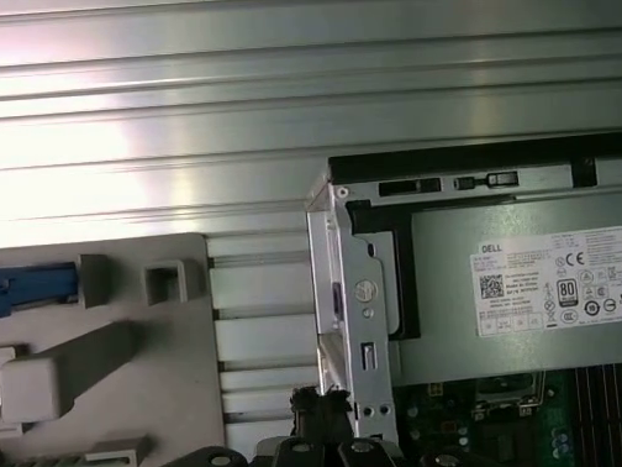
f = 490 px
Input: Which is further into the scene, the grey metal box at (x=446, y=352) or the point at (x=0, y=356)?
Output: The point at (x=0, y=356)
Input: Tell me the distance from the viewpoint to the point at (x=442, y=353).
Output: 0.217 metres
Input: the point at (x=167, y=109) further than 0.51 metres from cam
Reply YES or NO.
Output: NO
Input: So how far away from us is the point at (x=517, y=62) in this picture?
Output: 0.386 metres
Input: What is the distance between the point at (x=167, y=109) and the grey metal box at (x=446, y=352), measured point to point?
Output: 0.270 metres
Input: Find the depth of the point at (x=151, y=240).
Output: 0.360 metres
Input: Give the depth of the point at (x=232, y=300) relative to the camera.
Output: 0.366 metres
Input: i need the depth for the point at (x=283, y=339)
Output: 0.367 metres
